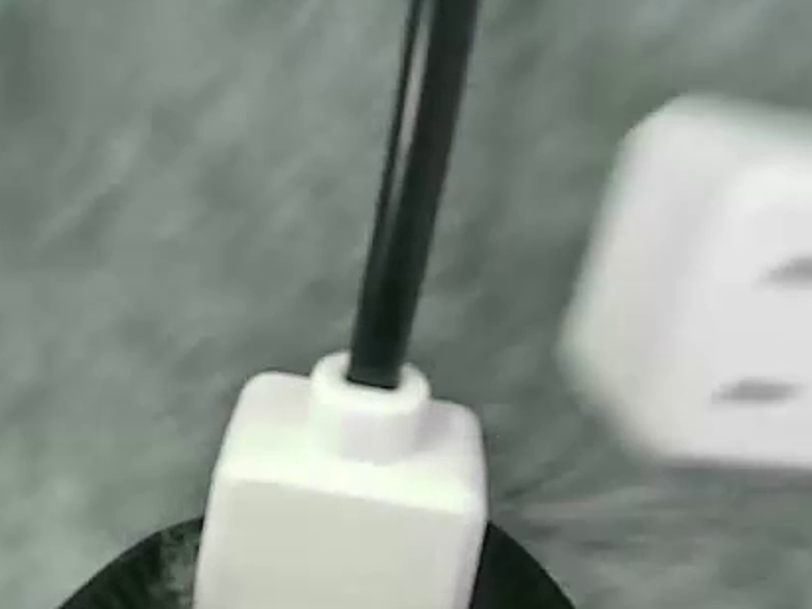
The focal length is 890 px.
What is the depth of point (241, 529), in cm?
9.0
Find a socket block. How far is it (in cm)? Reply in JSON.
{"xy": [785, 288], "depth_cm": 7.4}
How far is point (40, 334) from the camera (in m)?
0.10
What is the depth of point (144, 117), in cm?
9.0
